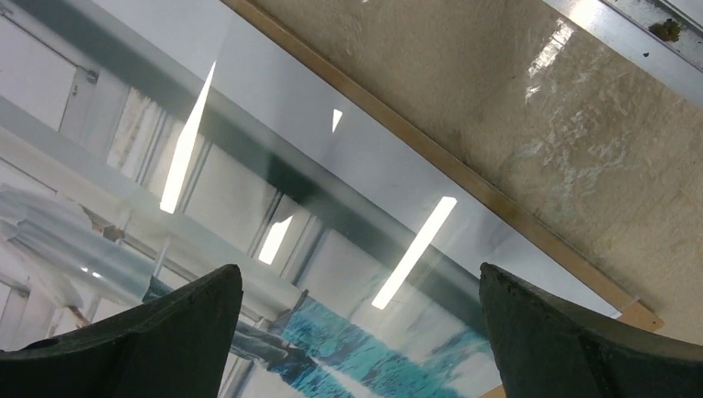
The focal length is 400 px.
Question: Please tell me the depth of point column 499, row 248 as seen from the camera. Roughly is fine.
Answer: Approximately 0.15 m.

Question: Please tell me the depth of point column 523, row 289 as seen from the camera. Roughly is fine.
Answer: Approximately 0.11 m.

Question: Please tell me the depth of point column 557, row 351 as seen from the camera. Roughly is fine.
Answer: Approximately 0.09 m.

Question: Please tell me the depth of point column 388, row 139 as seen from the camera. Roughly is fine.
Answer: Approximately 0.14 m.

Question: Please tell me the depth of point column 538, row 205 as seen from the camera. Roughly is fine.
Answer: Approximately 0.15 m.

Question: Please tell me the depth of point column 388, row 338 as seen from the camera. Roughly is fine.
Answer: Approximately 0.19 m.

